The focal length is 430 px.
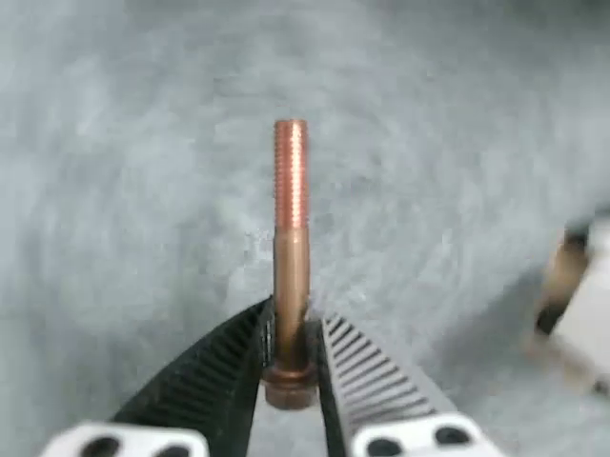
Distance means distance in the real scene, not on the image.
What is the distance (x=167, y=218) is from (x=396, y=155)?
10.3cm

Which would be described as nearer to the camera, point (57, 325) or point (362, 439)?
point (362, 439)

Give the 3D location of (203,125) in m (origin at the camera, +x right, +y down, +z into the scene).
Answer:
(-0.040, -0.041, 0.171)

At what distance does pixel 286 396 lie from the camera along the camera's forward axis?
114mm

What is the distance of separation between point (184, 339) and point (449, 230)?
0.462 ft

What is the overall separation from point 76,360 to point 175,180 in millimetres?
115

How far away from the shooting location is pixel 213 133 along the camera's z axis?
0.172 metres

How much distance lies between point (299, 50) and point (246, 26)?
0.021m

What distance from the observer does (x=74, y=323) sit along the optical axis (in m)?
0.211

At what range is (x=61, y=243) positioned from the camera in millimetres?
191

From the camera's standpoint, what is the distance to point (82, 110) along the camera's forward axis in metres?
0.166

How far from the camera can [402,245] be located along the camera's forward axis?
20.2cm

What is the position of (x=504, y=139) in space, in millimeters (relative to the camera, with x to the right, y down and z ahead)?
(84, -37, 182)

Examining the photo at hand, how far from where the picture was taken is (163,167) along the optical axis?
0.177m

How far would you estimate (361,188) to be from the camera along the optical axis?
0.616 feet

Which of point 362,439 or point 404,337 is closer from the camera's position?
point 362,439

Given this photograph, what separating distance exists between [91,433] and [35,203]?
0.142m

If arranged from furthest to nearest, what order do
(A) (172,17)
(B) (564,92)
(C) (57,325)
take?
(C) (57,325)
(B) (564,92)
(A) (172,17)

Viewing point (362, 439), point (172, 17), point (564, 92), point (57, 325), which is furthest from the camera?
point (57, 325)

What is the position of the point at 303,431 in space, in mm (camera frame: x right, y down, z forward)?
(-1, 120, 255)

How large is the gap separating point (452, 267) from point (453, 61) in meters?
0.095

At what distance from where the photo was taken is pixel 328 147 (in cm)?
17.8

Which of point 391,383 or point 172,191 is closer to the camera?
point 391,383
